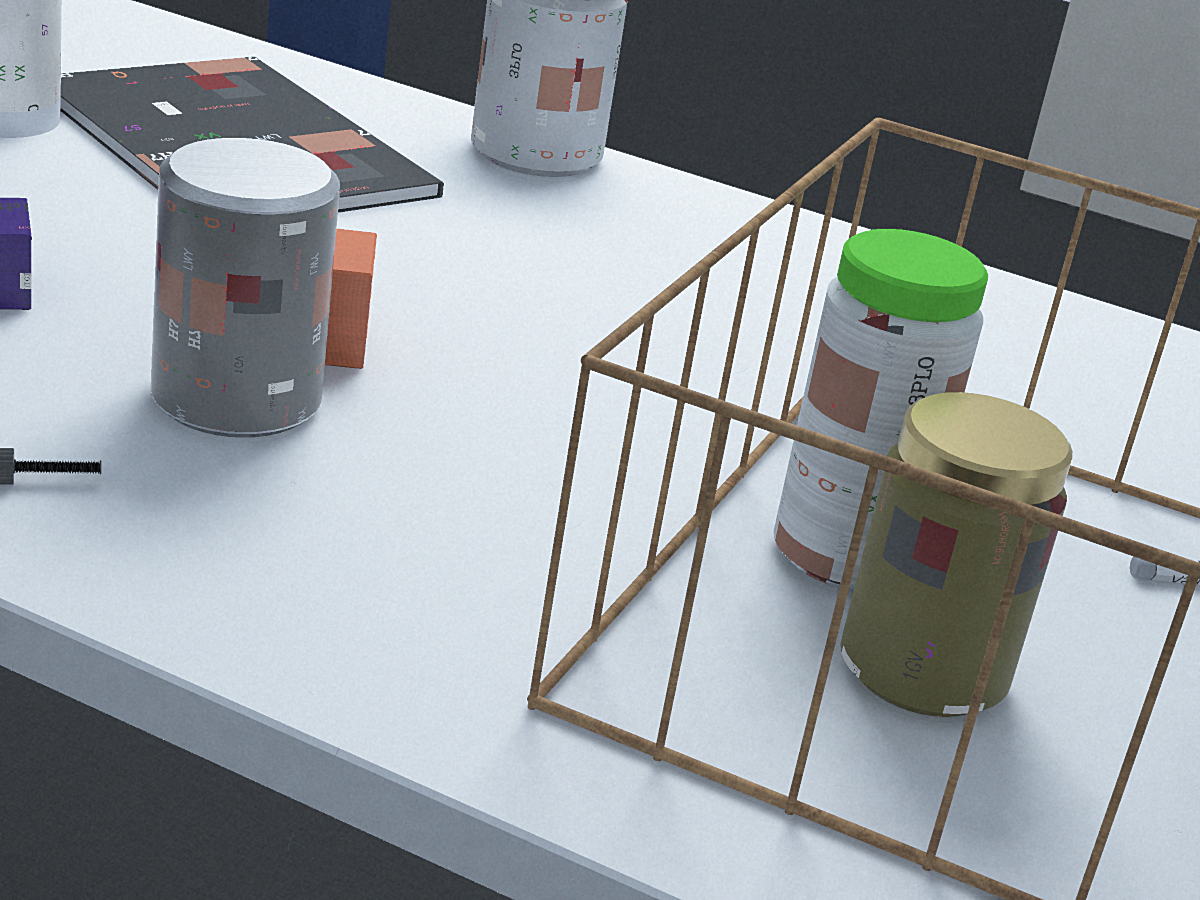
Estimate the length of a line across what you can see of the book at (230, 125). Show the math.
True span: about 19.0 cm
Edges: (60, 104), (389, 146)
Span in the image = sqrt((389 - 60)^2 + (146 - 104)^2) = 332 px
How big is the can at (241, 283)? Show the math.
True span: about 12.6 cm
Edges: (231, 436), (252, 139)
Span in the image = sqrt((252 - 231)^2 + (436 - 139)^2) = 298 px
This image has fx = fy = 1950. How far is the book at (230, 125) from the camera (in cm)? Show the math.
Distance = focal length * true span / span in the image = 1950 * 19.0 / 332 = 111.6 cm
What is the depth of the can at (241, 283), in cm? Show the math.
Distance = focal length * true span / span in the image = 1950 * 12.6 / 298 = 82.4 cm
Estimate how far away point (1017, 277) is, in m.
1.119
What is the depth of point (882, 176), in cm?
383.0
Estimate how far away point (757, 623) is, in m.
0.763
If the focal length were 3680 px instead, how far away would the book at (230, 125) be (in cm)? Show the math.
Distance = focal length * true span / span in the image = 3680 * 19.0 / 332 = 210.6 cm
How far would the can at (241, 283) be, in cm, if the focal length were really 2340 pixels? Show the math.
Distance = focal length * true span / span in the image = 2340 * 12.6 / 298 = 98.9 cm
